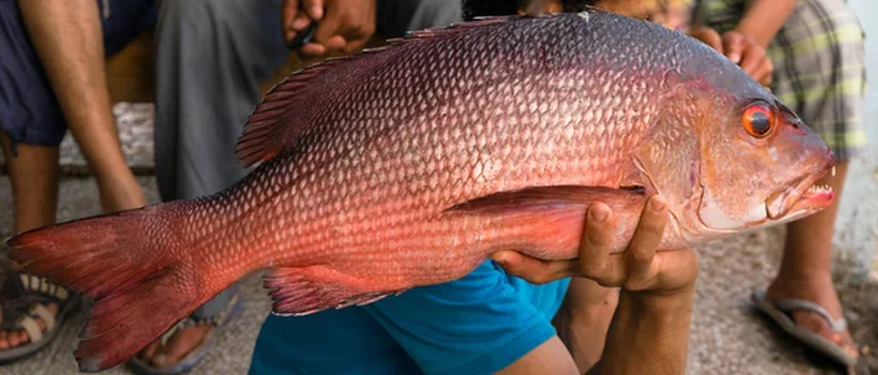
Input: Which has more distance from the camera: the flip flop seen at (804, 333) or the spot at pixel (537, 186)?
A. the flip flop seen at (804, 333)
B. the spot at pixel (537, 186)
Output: A.
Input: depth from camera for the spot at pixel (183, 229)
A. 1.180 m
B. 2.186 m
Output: A.
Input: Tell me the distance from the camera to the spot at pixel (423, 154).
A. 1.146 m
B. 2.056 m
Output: A.
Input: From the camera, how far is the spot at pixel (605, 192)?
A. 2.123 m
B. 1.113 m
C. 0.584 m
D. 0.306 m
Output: B.
